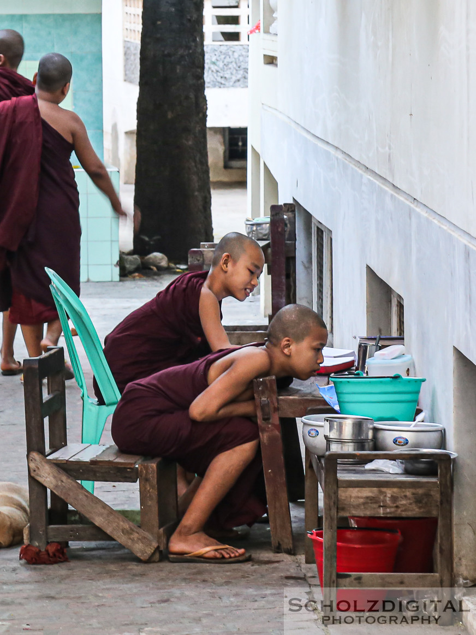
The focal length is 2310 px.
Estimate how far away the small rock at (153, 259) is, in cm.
2434.4
